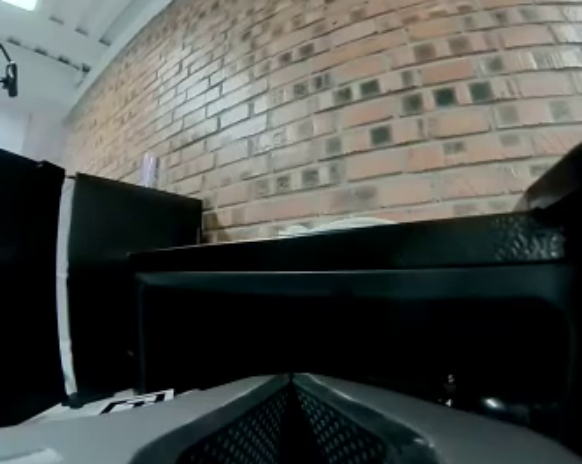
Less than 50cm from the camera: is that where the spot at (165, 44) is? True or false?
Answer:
false
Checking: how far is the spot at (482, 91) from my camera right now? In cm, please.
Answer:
Approximately 42.0cm.
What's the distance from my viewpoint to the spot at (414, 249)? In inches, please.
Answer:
Around 4.2in.
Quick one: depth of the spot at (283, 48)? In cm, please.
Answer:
The spot at (283, 48) sits about 67.9cm away.
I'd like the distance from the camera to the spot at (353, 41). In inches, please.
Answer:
Somewhere near 22.5in.
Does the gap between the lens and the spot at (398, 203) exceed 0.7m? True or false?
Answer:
false
